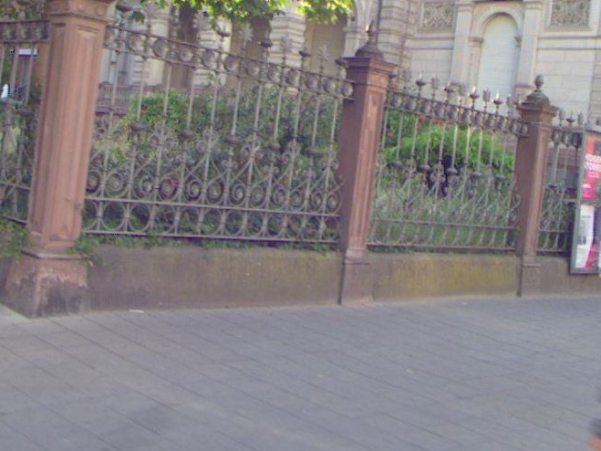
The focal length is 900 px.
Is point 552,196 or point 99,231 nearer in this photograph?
point 99,231

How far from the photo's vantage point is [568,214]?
12.8 meters

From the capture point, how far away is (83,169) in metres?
6.79

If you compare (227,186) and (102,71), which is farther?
(227,186)

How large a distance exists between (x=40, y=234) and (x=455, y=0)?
25.0 meters

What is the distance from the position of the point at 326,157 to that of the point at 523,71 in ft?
62.8

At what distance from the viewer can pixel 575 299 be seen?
38.7 feet

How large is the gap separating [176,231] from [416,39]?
24315 millimetres

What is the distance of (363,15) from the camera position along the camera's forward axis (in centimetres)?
2989

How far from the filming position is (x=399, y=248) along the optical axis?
32.7 feet

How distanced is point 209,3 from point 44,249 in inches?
144

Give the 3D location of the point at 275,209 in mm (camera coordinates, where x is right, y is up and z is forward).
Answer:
(-234, 152, 8555)

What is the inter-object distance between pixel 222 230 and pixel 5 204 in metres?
1.89

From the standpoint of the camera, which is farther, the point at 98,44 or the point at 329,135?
the point at 329,135

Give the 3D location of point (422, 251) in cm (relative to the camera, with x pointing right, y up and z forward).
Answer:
(142, -28, 1058)

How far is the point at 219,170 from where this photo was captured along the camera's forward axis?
848cm

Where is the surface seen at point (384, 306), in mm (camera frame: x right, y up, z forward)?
(847, -783, 9209)

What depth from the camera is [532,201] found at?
11.5m

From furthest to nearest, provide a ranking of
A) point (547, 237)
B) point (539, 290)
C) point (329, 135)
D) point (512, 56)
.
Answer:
1. point (512, 56)
2. point (547, 237)
3. point (539, 290)
4. point (329, 135)

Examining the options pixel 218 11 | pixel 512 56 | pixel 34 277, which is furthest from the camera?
pixel 512 56

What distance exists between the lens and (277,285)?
27.7ft

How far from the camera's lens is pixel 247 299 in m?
8.15

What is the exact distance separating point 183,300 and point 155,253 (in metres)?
0.50
